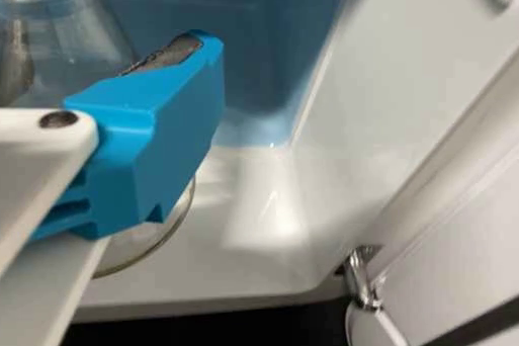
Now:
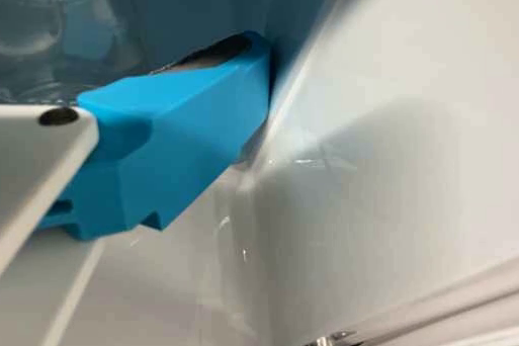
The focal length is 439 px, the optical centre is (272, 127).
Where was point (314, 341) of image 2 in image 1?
[347, 258]
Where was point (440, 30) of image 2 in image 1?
[408, 4]
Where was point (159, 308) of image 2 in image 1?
[222, 254]
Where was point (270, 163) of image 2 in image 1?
[302, 139]
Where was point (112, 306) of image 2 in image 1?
[186, 252]
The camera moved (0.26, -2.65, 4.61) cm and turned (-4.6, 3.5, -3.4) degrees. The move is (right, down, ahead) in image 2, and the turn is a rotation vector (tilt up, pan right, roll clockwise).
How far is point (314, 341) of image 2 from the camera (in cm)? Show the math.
In image 1: (347, 258)
Lens distortion: small
Corrected for the turn = (347, 258) rotated by (4.6, -3.5, 3.4) degrees = (312, 223)
Parallax in y = 223 - 341 = -118 px
Pixels from centre = 223 - 127 = 96 px
Depth = (focal length * move down - pixels from centre * move ahead) / parallax = (439 * (-2.65) - 96 * 4.61) / (-118) = (-1163.35 - 442.56) / (-118) = -1605.91 / (-118) = 13.6 cm
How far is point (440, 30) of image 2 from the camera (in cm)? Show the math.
In image 1: (408, 4)
Lens distortion: small
Corrected for the turn = (408, 4) rotated by (4.6, -3.5, 3.4) degrees = (390, -25)
Parallax in y = -25 - 30 = -55 px
Pixels from centre = -25 - 127 = -152 px
Depth = (focal length * move down - pixels from centre * move ahead) / parallax = (439 * (-2.65) - (-152) * 4.61) / (-55) = (-1163.35 - (-700.72)) / (-55) = -462.63 / (-55) = 8.4 cm
